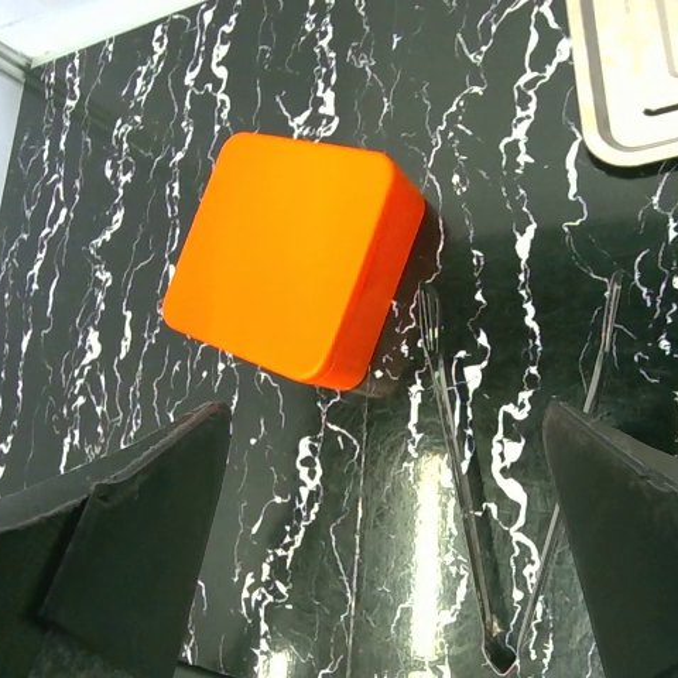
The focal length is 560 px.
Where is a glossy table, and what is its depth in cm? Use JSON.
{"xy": [288, 537], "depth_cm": 46.3}
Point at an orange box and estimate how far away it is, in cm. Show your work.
Pixel: (288, 254)
Edges: (255, 363), (335, 145)
Size in the image = sqrt((335 - 255)**2 + (363 - 145)**2) = 232 px
Real size ~ 18.2 cm
Depth = focal length * real size / size in the image = 560 * 18.2 / 232 = 43.9 cm
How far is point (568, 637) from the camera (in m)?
0.359
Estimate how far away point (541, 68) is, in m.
0.443
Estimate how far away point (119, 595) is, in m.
0.090
